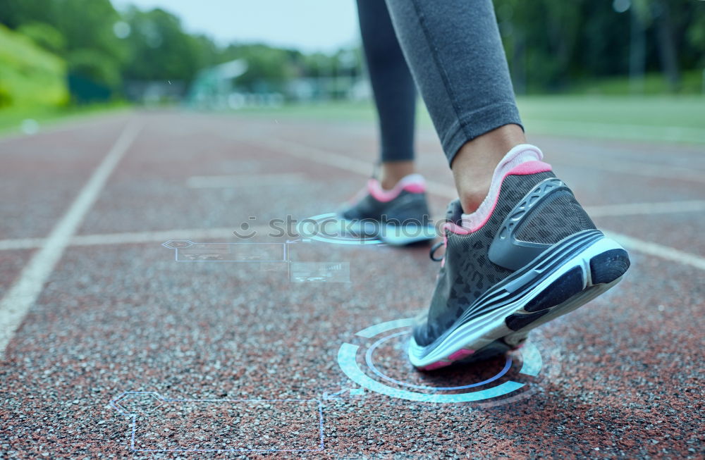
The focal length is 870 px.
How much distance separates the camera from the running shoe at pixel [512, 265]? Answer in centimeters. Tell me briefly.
Estimated at 81.7 cm.
